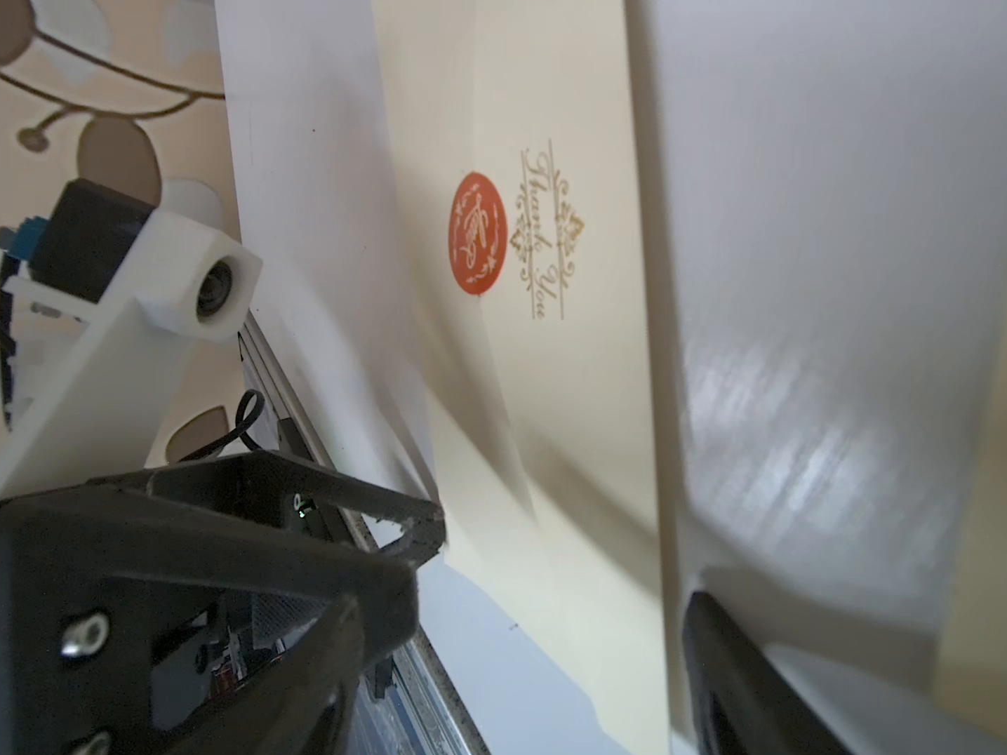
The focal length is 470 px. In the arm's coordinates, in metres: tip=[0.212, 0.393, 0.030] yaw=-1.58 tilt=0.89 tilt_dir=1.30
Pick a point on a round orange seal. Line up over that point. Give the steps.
Round orange seal: pixel (476, 237)
Going straight down, the gripper lands at: (613, 563)
Offset right in the picture ≈ -0.053 m
Offset up in the picture ≈ 0.070 m
Picture right, in the arm's axes = (cos(yaw), sin(yaw)) = (cos(-1.58), sin(-1.58)) = (-0.009, -1.000)
Picture up, in the arm's axes = (-sin(yaw), cos(yaw)) = (1.000, -0.009)
Move = offset right × picture right + offset up × picture up = -0.053 × (-0.009, -1.000) + 0.070 × (1.000, -0.009) = (0.070, 0.052) m
Goal = tip + move = (0.212, 0.393) + (0.070, 0.052) = (0.282, 0.445) m
Length of the move = √(0.070² + 0.052²) = 0.087 m
Lined up to begin with (within 0.02 m)? 0.087 ≥ 0.02, so no
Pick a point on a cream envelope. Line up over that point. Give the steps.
Cream envelope: pixel (499, 24)
Going straight down, the gripper lands at: (613, 563)
Offset right in the picture ≈ -0.036 m
Offset up in the picture ≈ 0.114 m
Picture right, in the arm's axes = (cos(yaw), sin(yaw)) = (cos(-1.58), sin(-1.58)) = (-0.009, -1.000)
Picture up, in the arm's axes = (-sin(yaw), cos(yaw)) = (1.000, -0.009)
Move = offset right × picture right + offset up × picture up = -0.036 × (-0.009, -1.000) + 0.114 × (1.000, -0.009) = (0.114, 0.035) m
Goal = tip + move = (0.212, 0.393) + (0.114, 0.035) = (0.326, 0.428) m
Length of the move = √(0.114² + 0.035²) = 0.119 m
Lined up to begin with (within 0.02 m)? 0.119 ≥ 0.02, so no
